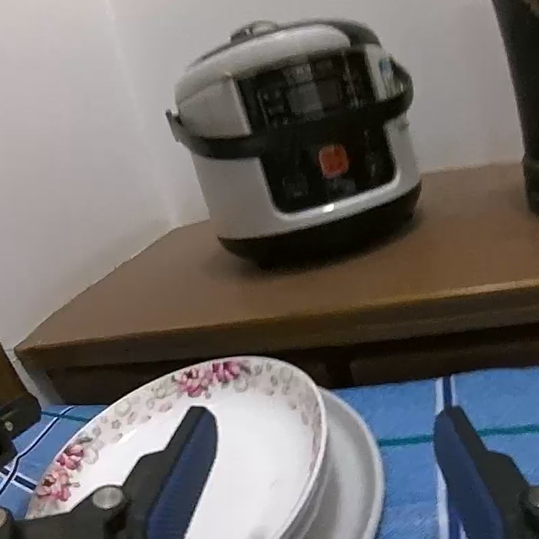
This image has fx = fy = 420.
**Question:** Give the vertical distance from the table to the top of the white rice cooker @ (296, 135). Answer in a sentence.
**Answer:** The top of the white rice cooker @ (296, 135) is 233 millimeters above the table.

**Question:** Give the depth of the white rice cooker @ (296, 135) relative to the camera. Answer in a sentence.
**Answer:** The camera depth at the white rice cooker @ (296, 135) is 294 millimeters.

